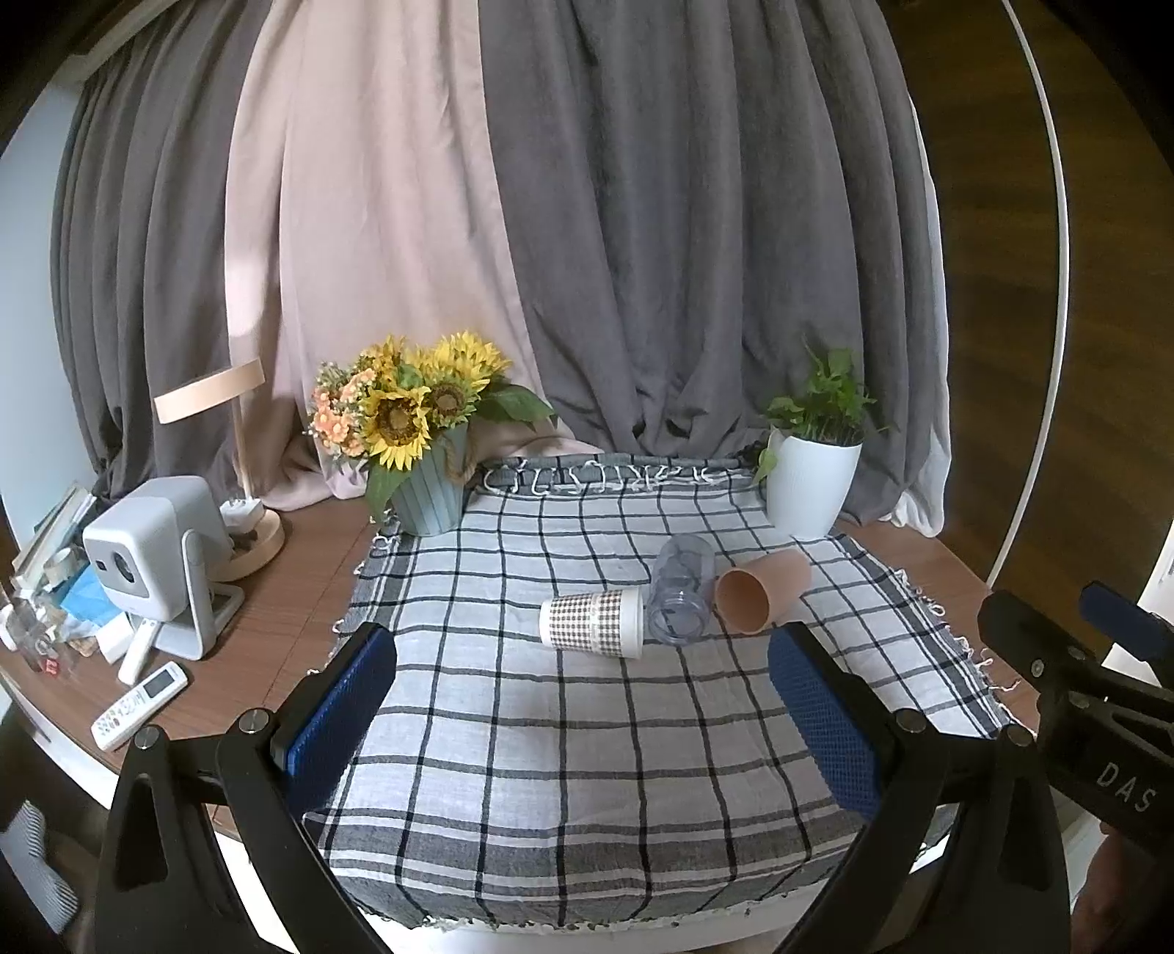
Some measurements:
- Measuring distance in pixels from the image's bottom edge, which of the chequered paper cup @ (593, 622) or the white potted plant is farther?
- the white potted plant
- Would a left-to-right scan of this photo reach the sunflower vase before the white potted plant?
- yes
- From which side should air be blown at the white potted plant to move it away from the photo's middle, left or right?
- left
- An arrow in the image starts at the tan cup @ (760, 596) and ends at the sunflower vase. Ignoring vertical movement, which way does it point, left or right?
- left
